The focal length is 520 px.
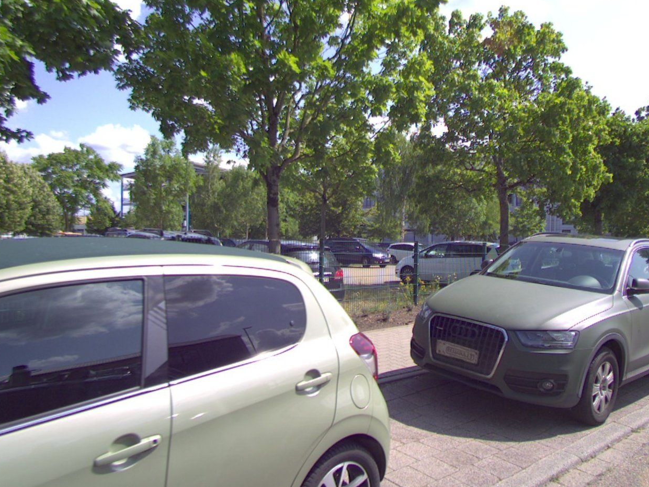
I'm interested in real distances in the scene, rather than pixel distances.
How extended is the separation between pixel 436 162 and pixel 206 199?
116 ft

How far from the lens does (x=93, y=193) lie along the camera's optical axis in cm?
7425

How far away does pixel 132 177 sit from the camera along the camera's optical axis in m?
20.5

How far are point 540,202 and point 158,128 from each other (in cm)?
1118

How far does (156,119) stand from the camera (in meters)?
8.12

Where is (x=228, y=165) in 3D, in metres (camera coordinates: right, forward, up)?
(-1.69, 9.23, 1.33)

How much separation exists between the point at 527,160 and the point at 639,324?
911cm

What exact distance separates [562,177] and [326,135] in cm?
883

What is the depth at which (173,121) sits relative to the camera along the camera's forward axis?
8150 mm

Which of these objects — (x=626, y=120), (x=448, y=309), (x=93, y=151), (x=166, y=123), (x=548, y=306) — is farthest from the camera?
(x=93, y=151)

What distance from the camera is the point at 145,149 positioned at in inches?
835

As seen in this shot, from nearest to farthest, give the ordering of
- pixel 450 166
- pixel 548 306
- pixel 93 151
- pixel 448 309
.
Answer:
pixel 548 306 → pixel 448 309 → pixel 450 166 → pixel 93 151

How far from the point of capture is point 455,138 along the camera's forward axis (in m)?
17.5

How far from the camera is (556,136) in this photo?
41.8 feet

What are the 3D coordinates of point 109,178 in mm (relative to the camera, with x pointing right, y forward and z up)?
(-30188, 73913, 8842)

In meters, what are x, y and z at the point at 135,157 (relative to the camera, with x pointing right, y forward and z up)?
(-7.52, 20.93, 3.31)

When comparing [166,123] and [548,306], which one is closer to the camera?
[548,306]

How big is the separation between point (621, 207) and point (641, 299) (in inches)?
763

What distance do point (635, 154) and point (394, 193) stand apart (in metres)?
19.1

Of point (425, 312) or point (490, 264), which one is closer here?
point (425, 312)

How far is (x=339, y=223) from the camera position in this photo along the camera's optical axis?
34183 millimetres

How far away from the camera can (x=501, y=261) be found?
599cm

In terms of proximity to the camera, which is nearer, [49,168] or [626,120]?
[626,120]
